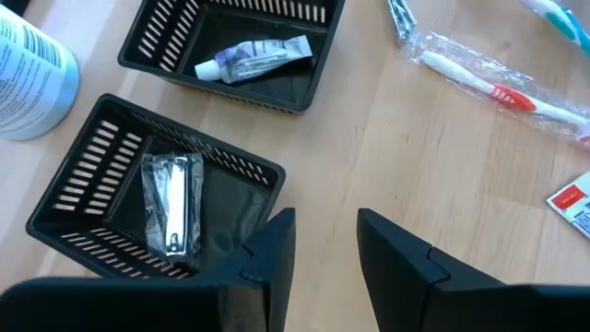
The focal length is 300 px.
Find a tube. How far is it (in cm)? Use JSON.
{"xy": [249, 60], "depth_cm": 25.1}
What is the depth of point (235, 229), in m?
0.239
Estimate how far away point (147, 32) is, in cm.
23.9
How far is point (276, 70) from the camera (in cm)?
26.3
